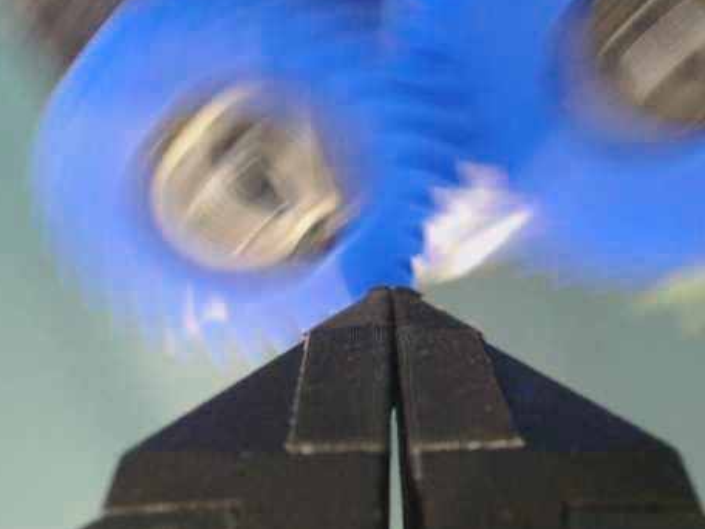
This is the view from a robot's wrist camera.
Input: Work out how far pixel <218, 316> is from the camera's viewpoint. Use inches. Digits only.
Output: 6.5
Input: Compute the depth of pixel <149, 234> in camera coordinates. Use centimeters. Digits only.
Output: 16.0
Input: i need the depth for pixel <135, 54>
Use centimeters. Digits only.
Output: 14.5
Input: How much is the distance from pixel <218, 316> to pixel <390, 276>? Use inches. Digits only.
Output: 1.2
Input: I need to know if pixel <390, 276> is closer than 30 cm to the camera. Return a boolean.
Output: True
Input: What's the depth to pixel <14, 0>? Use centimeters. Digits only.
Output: 20.3
